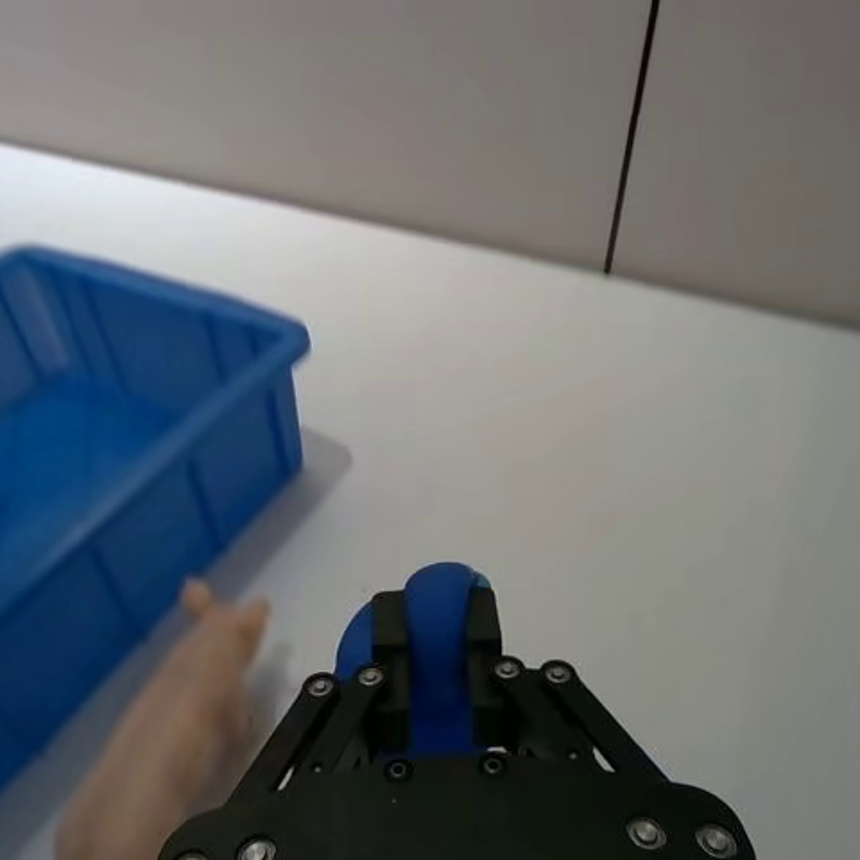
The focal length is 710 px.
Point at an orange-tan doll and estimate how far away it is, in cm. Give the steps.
Position in the image: (174, 739)
Edge pixels: (126, 711), (222, 763)
Span in pixels = √((222 - 126)² + (763 - 711)²) = 109 px
Real span ≈ 3.1 cm
Depth = focal length × real span / span in pixels = 710 × 3.1 / 109 = 20.2 cm
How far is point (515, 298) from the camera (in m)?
0.441
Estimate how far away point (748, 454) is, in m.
0.332
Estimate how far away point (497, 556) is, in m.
0.289
